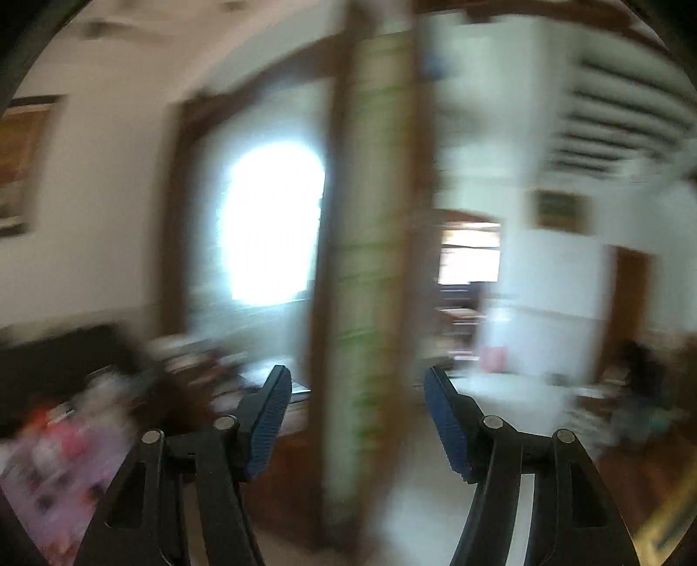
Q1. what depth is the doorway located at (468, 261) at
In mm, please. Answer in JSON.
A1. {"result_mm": 3400}

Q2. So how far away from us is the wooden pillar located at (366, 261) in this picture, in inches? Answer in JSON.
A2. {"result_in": 27.3}

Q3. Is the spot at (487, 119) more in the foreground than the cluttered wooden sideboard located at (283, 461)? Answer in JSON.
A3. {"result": false}

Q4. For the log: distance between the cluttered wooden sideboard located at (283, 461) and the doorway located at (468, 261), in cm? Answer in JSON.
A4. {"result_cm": 333.8}

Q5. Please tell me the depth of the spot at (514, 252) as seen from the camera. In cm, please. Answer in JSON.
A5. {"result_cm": 307.8}

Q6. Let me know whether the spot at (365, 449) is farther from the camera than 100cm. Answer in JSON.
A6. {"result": false}

